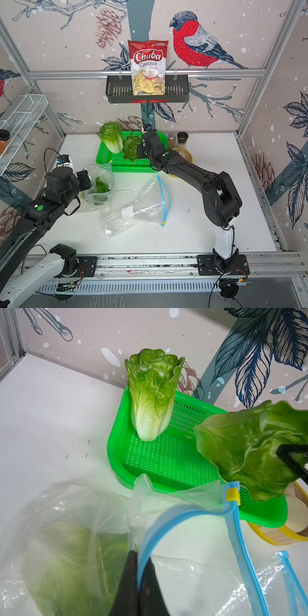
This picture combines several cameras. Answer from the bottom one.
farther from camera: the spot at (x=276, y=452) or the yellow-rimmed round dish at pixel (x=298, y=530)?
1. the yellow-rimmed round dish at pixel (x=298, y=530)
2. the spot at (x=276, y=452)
1. the yellow-rimmed round dish at pixel (x=298, y=530)
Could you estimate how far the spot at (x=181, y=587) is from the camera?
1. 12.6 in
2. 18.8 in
1. 12.6 in
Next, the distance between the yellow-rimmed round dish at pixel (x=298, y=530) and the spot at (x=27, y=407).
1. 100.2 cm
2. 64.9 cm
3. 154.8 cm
2. 64.9 cm
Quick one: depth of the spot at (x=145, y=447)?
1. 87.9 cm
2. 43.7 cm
2. 43.7 cm
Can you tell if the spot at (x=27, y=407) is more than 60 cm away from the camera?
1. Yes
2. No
2. No
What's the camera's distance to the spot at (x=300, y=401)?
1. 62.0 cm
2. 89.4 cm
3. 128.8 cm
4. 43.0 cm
1. 62.0 cm
